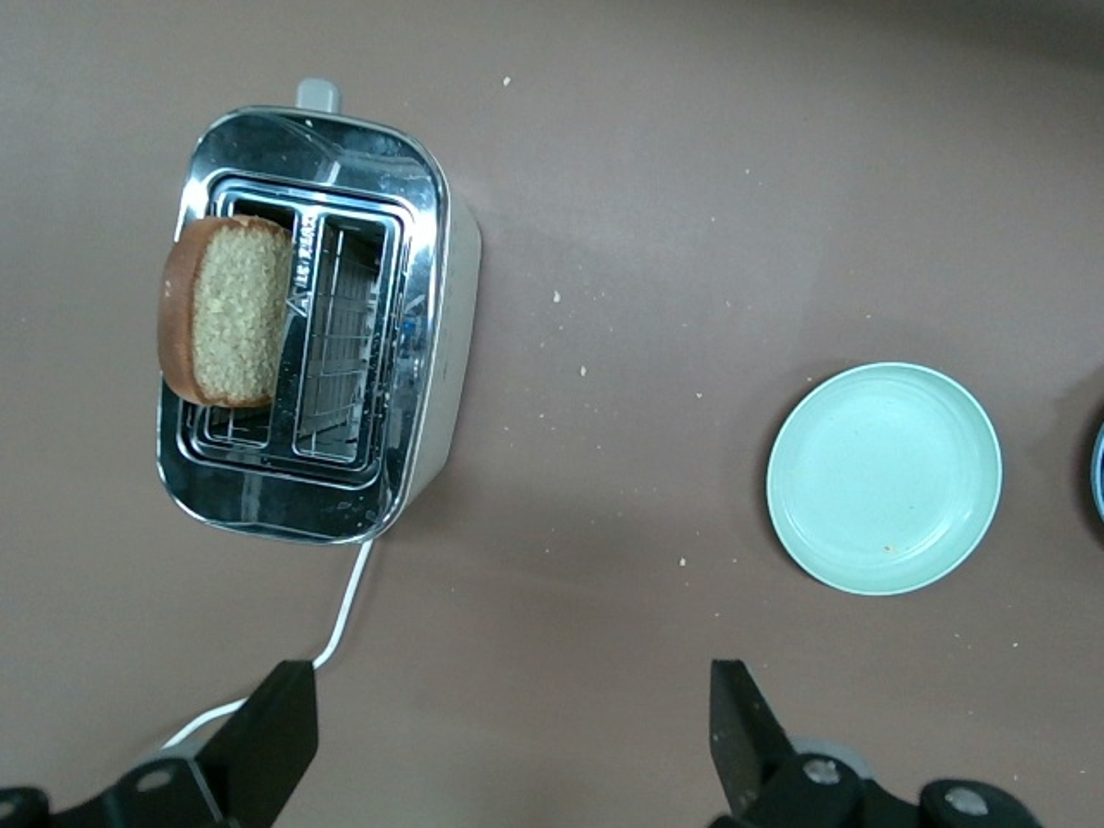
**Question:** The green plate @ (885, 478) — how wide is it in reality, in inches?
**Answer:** 7.8 in

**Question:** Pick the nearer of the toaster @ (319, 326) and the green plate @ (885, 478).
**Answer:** the toaster

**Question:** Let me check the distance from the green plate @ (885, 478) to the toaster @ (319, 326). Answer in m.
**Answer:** 0.471 m

